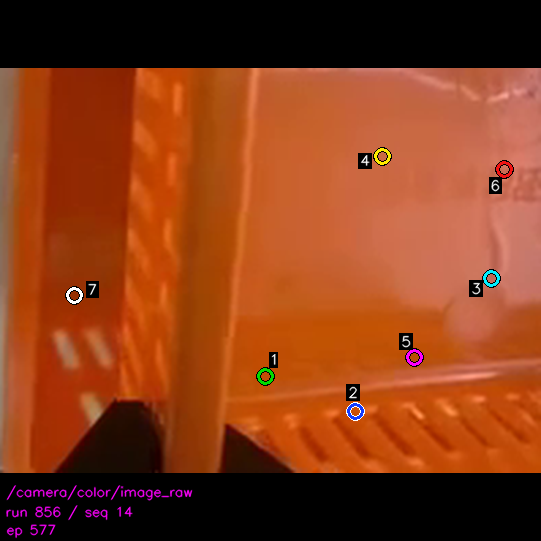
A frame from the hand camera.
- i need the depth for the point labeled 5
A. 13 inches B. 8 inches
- B
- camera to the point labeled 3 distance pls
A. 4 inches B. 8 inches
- B
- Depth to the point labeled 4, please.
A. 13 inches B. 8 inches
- B
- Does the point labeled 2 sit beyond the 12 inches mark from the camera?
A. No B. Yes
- A
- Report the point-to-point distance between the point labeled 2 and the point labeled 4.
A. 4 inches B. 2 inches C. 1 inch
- B
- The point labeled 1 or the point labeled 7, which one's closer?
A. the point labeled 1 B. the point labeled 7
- B
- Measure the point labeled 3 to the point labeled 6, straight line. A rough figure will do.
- 1 inch.
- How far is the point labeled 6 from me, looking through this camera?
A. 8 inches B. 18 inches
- A
